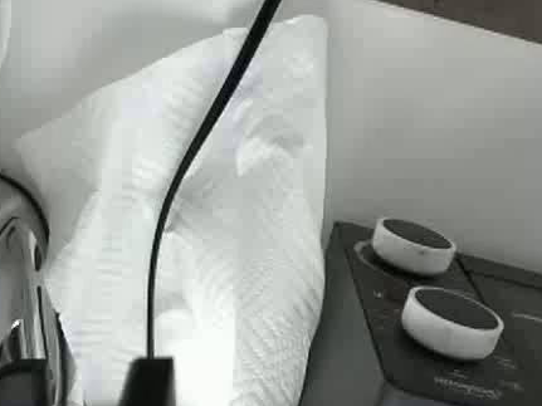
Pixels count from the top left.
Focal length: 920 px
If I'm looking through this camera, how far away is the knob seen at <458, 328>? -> 0.382 m
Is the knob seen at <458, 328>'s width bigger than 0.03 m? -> Yes
